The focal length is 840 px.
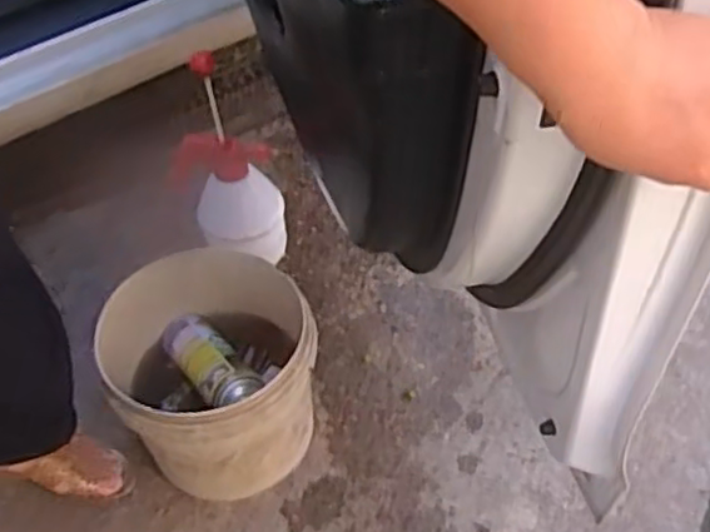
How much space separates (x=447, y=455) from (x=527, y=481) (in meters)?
0.12

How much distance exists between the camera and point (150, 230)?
1462 millimetres

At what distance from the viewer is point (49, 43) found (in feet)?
3.99

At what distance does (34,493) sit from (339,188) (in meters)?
0.62

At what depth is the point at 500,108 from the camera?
480mm

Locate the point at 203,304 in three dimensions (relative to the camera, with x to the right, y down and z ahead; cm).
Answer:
(-19.7, 5.1, 111.1)

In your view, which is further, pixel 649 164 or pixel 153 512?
pixel 153 512

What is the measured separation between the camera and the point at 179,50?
4.434 feet

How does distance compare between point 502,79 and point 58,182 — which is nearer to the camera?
point 502,79

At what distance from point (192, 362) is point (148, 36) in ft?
1.75

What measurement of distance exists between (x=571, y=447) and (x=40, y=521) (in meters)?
0.73

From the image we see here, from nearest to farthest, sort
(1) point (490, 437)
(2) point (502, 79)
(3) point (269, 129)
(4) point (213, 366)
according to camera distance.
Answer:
1. (2) point (502, 79)
2. (4) point (213, 366)
3. (1) point (490, 437)
4. (3) point (269, 129)

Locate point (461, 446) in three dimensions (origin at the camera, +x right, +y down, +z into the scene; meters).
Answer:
(0.150, 0.255, 1.177)

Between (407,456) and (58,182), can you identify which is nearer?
(407,456)

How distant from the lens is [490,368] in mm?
1264

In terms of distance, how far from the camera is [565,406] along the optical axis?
0.71m

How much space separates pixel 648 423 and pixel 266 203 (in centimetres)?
63.4

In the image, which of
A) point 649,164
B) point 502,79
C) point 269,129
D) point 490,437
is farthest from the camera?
point 269,129

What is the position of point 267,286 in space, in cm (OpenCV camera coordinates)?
(-11.3, 2.6, 110.1)

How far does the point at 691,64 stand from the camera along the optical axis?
36.1cm

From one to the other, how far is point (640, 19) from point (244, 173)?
35.15 inches

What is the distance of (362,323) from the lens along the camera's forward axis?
1.35m

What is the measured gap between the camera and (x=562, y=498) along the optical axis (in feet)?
3.67
